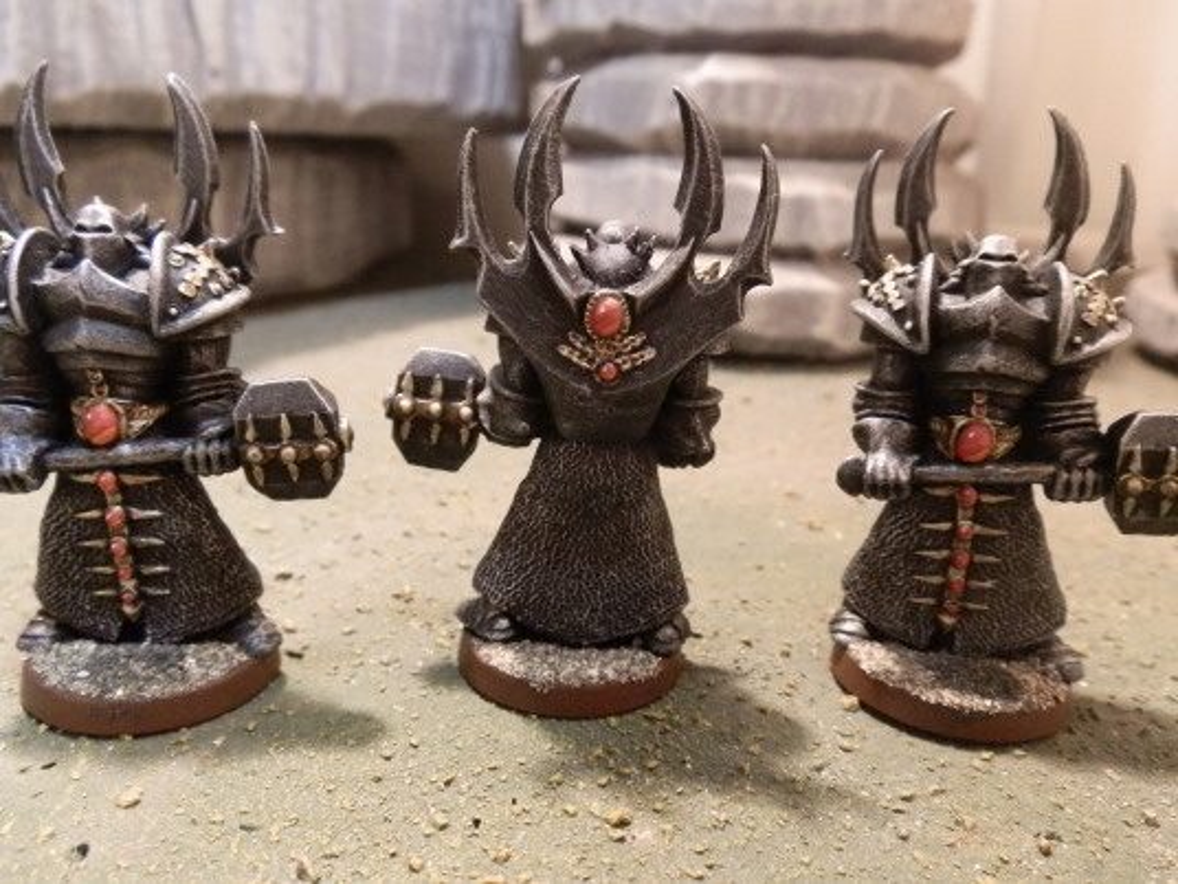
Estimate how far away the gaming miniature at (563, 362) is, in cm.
10.1
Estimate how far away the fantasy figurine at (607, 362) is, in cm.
10.1
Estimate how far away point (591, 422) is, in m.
0.088
